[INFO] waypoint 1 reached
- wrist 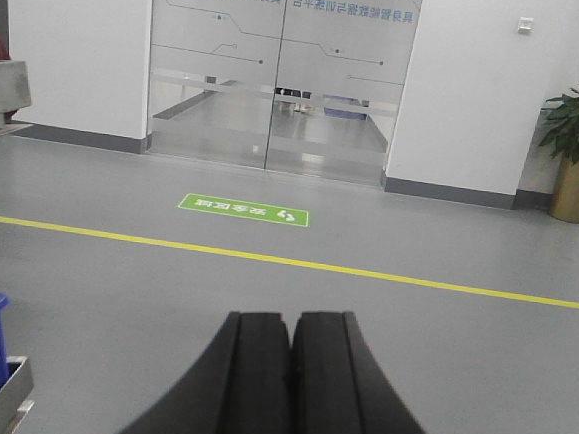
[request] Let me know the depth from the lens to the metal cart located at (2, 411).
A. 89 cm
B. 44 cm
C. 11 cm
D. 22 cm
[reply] A
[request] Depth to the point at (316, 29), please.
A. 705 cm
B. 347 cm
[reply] B
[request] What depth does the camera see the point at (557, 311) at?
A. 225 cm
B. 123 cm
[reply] A
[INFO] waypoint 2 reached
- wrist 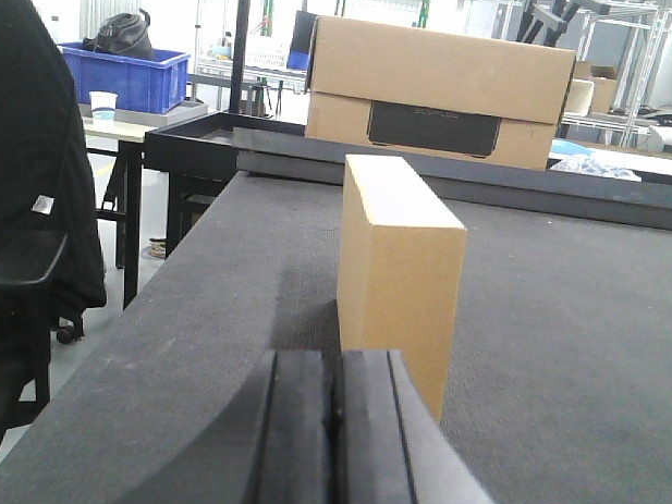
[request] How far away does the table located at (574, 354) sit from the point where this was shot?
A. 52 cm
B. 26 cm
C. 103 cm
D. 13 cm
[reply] A
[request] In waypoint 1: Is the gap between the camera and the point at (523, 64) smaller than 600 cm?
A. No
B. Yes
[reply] B
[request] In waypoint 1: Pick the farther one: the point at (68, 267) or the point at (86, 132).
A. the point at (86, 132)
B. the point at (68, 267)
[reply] A
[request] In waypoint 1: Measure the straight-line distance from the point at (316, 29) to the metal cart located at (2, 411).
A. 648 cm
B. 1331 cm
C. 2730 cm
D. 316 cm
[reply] D
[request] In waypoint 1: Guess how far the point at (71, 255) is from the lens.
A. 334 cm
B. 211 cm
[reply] B
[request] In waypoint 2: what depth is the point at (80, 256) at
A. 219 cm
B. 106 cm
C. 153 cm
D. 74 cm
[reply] B
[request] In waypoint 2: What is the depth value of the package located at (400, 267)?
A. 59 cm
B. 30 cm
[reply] B
